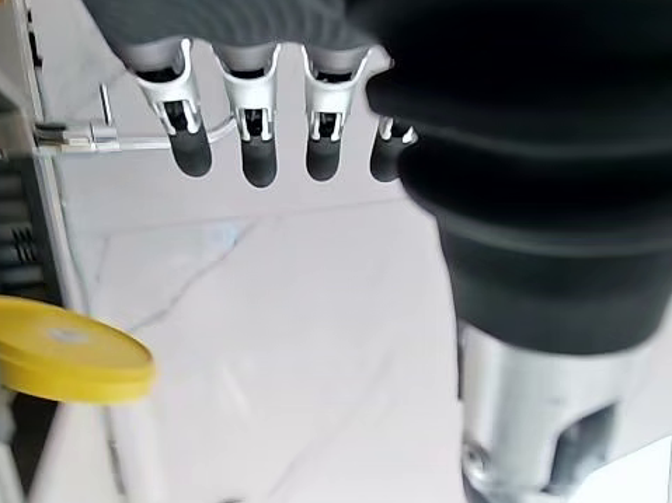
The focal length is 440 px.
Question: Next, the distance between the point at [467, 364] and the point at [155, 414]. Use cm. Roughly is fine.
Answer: about 84cm

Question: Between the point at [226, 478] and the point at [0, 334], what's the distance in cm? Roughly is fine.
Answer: about 64cm

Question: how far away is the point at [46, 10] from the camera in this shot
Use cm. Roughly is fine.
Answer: about 65cm

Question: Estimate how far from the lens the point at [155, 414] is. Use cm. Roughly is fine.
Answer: about 79cm

